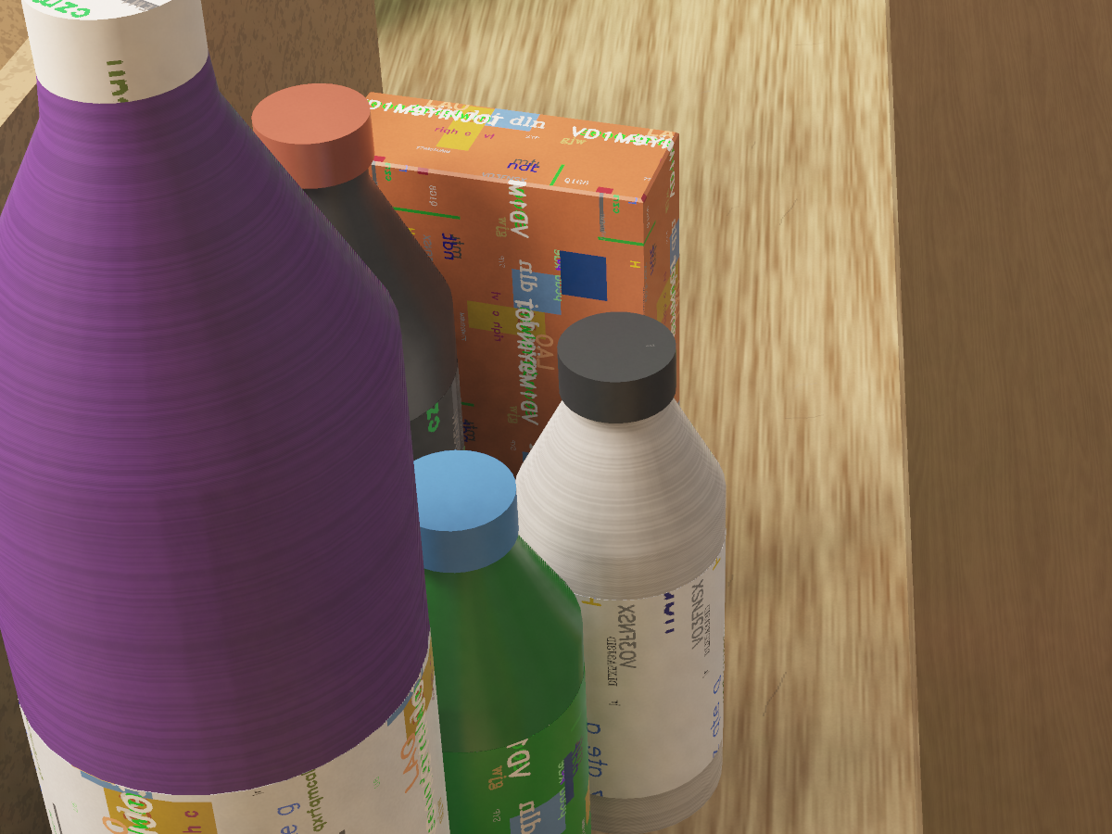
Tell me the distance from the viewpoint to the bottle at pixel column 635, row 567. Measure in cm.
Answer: 58.0 cm.
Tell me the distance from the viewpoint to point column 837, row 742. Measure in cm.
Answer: 66.7 cm.
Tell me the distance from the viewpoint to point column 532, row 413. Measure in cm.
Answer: 65.7 cm.
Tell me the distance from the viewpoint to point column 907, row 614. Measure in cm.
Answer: 70.9 cm.
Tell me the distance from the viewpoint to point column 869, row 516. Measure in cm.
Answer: 74.6 cm.
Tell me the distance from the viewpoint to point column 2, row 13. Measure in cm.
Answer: 82.2 cm.
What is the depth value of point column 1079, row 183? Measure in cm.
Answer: 224.7 cm.
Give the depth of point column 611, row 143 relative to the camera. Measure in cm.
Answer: 62.2 cm.
